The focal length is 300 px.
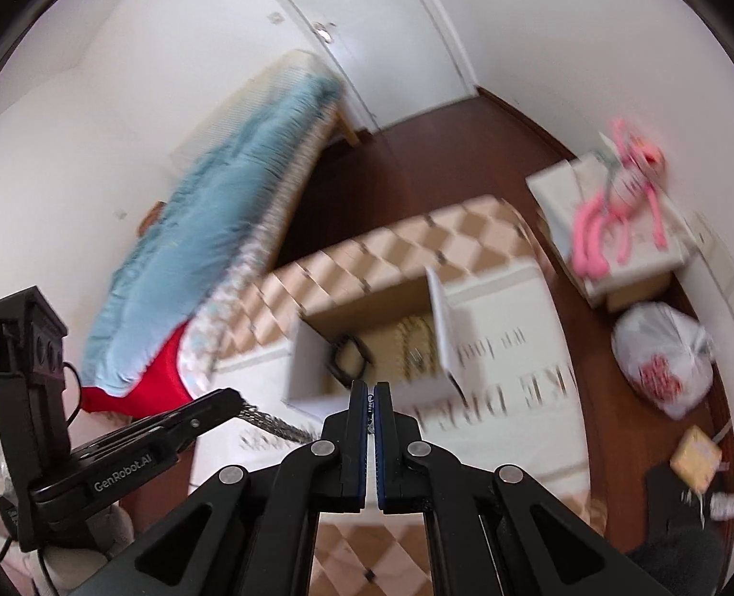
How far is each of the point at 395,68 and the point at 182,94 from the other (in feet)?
5.723

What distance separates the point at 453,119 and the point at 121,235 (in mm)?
2718

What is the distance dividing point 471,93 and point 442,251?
7.274ft

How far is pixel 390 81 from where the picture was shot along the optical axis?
5.906 ft

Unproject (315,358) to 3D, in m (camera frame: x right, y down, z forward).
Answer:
(-0.067, 0.077, 0.372)

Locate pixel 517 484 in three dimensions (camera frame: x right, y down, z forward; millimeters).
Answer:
(39, 48, 58)

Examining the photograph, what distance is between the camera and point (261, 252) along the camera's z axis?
78.2cm

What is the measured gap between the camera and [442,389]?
0.262 meters

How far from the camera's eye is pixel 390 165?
1.655 m

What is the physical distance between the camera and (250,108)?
1798 millimetres

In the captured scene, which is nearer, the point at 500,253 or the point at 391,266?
the point at 500,253

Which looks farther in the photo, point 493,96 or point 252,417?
point 493,96

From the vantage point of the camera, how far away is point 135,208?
1913 mm

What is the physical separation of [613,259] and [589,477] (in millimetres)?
538

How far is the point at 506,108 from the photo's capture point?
143.8 cm

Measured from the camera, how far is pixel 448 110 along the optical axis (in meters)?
1.847

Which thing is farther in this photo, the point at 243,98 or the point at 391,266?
the point at 243,98

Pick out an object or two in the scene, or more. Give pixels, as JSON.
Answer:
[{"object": "white plastic bag", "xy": [664, 362]}]
